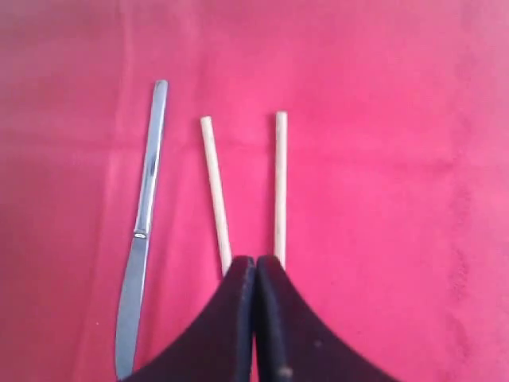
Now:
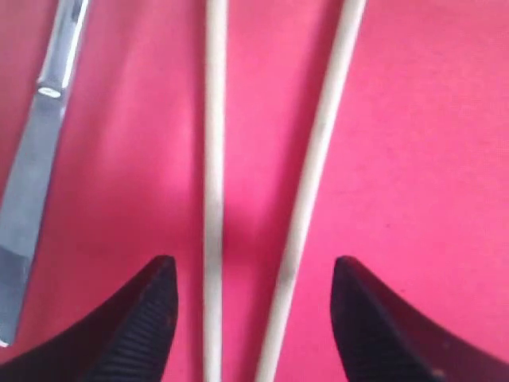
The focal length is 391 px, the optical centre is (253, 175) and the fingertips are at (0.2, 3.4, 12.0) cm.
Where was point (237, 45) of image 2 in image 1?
[228, 193]
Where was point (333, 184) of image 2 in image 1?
[293, 263]
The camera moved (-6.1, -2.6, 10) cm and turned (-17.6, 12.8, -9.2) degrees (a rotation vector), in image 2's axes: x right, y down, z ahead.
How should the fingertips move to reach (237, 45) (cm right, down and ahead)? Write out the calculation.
Match in image 1: (228, 193)
Lens distortion: small
Corrected for the turn = (228, 193) rotated by (17.6, -12.8, 9.2) degrees = (142, 57)
Parallax in x = 142 − 237 = -95 px
Pixels from centre = 142 − 253 = -111 px
Depth = (focal length × move right − pixels from centre × move ahead) / parallax = (391 × (-6.1) − (-111) × 10) / (-95) = (-2385.1 − (-1110)) / (-95) = -1275.1 / (-95) = 13.4 cm
Right of the camera = (x − centre x) × depth / focal length = (237 − 253) × 13.4 / 391 = -0.5 cm
Down from the camera = (y − centre y) × depth / focal length = (45 − 175) × 13.4 / 391 = -4.5 cm
From the fingertips = (right, down, depth) − fingertips = (-0.5, -4.5, 13.4) − (0.2, 3.4, 12.0) = (-0.7, -7.9, 1.4) cm
Would closing now pinch that exact spot? no
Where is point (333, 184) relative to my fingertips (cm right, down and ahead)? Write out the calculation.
Match in image 1: (293, 263)
Lens distortion: small
Corrected for the turn = (293, 263) rotated by (17.6, -12.8, 9.2) degrees = (200, 140)
Parallax in x = 200 − 333 = -133 px
Pixels from centre = 200 − 253 = -53 px
Depth = (focal length × move right − pixels from centre × move ahead) / parallax = (391 × (-6.1) − (-53) × 10) / (-133) = (-2385.1 − (-530)) / (-133) = -1855.1 / (-133) = 13.9 cm
Right of the camera = (x − centre x) × depth / focal length = (333 − 253) × 13.9 / 391 = 2.8 cm
Down from the camera = (y − centre y) × depth / focal length = (184 − 175) × 13.9 / 391 = 0.3 cm
From the fingertips = (right, down, depth) − fingertips = (2.8, 0.3, 13.9) − (0.2, 3.4, 12.0) = (2.6, -3.1, 1.9) cm
Would closing now pinch that exact spot? no
